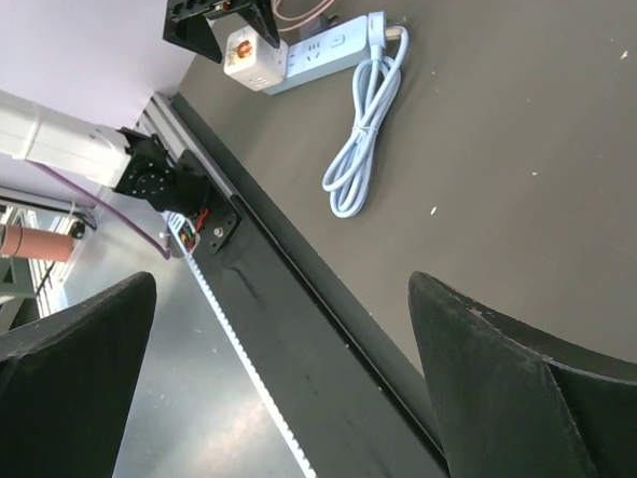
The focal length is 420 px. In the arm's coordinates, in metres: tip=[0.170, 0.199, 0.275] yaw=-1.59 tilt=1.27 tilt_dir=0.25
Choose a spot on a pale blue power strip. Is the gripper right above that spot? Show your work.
Pale blue power strip: at (338, 49)
Going straight down, the gripper lands at: (493, 321)
Error right in the image ≈ -0.120 m
Error up in the image ≈ 0.306 m
Image right, in the arm's axes = (cos(yaw), sin(yaw)) = (cos(-1.59), sin(-1.59)) = (-0.019, -1.000)
Image up, in the arm's axes = (-sin(yaw), cos(yaw)) = (1.000, -0.019)
Move = error right × image right + error up × image up = -0.120 × (-0.019, -1.000) + 0.306 × (1.000, -0.019) = (0.308, 0.114) m
Target = tip + move = (0.170, 0.199) + (0.308, 0.114) = (0.478, 0.313) m
Distance to move = √(0.308² + 0.114²) = 0.328 m
Lined up (within 0.02 m)? 0.328 ≥ 0.02, so no
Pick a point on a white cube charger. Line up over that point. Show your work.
White cube charger: at (257, 65)
Going straight down, the gripper lands at: (493, 321)
Error right in the image ≈ -0.204 m
Error up in the image ≈ 0.297 m
Image right, in the arm's axes = (cos(yaw), sin(yaw)) = (cos(-1.59), sin(-1.59)) = (-0.019, -1.000)
Image up, in the arm's axes = (-sin(yaw), cos(yaw)) = (1.000, -0.019)
Move = error right × image right + error up × image up = -0.204 × (-0.019, -1.000) + 0.297 × (1.000, -0.019) = (0.301, 0.198) m
Target = tip + move = (0.170, 0.199) + (0.301, 0.198) = (0.471, 0.397) m
Distance to move = √(0.301² + 0.198²) = 0.360 m
Lined up before moving (within 0.02 m)? 0.360 ≥ 0.02, so no
